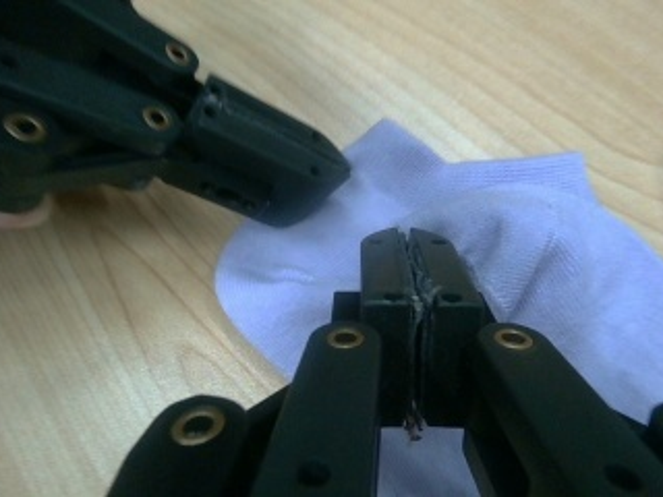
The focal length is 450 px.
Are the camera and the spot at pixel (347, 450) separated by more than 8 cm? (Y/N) N.
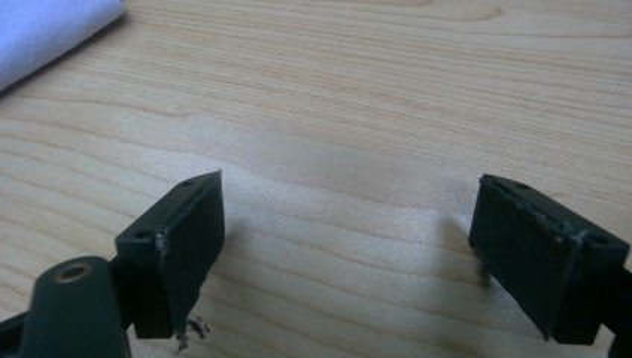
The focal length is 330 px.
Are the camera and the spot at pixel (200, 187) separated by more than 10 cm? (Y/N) N.
